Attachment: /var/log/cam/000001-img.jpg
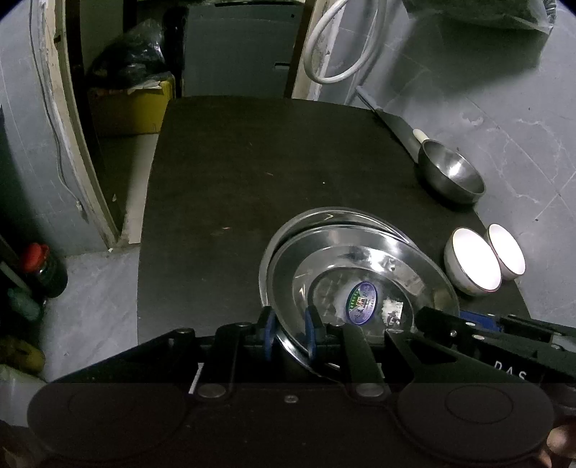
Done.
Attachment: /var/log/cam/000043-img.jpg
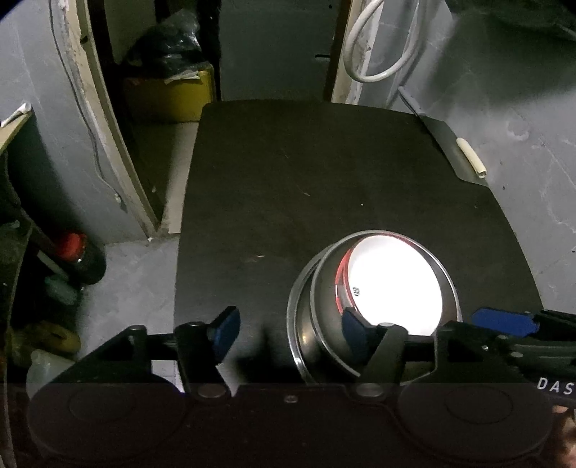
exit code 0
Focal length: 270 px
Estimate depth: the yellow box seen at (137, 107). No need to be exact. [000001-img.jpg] Approximately 49 inches.
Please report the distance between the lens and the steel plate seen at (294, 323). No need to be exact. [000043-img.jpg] 8 inches.
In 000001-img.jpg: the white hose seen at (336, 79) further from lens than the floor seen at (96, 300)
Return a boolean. false
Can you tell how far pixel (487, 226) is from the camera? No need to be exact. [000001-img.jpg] 14 inches.
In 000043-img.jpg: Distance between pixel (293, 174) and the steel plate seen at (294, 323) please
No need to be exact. It's about 8 inches.
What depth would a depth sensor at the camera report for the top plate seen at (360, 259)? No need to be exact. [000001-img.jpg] Somewhere near 9 inches.
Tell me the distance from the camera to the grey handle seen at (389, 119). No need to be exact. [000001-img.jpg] Its depth is about 19 inches.
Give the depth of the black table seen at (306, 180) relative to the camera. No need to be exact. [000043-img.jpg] The camera is 13 inches from the black table seen at (306, 180).
